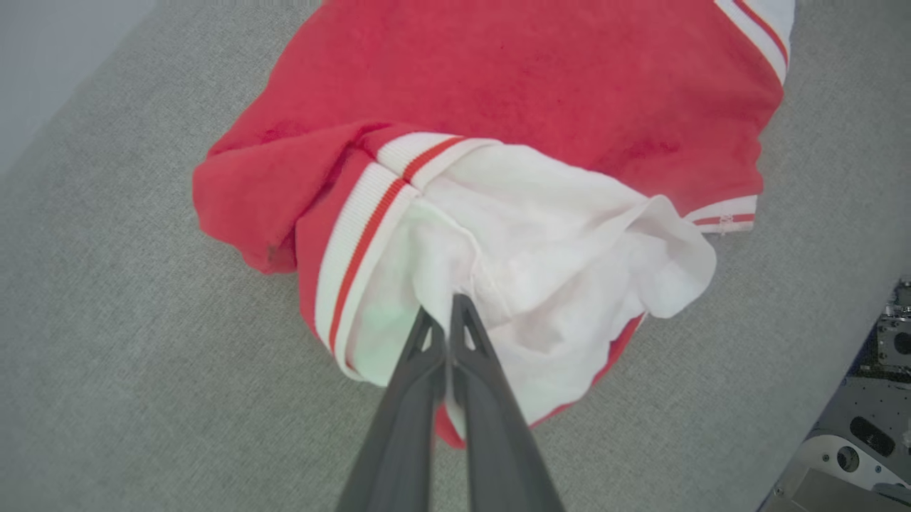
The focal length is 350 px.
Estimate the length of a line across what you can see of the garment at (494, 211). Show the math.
Real span ~ 23.6 cm
Endpoints: (198, 211), (754, 211)
Span in pixels = 754 - 198 = 556 px
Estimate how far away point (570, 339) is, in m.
0.104
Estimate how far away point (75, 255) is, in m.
0.185
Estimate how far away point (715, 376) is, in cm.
16.8
